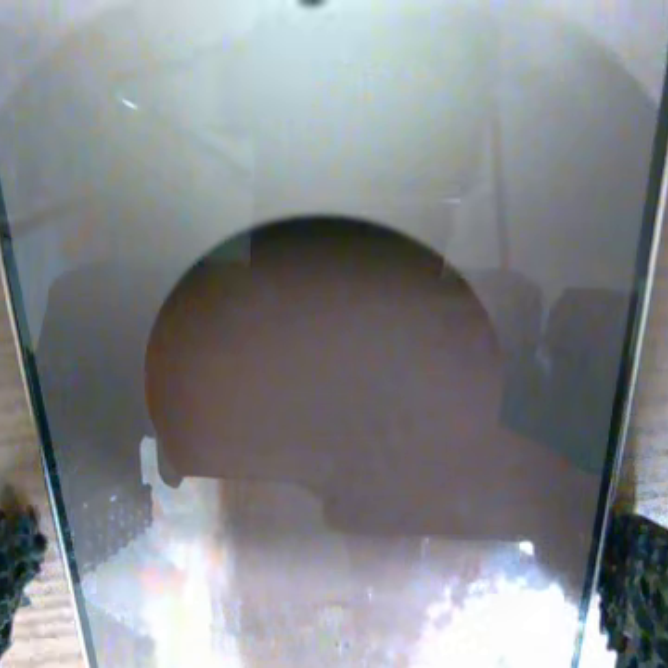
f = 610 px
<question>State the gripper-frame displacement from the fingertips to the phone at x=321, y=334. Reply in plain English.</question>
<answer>To get to the phone at x=321, y=334: 0.2 cm to the right, 3.8 cm up and 0.2 cm back.</answer>
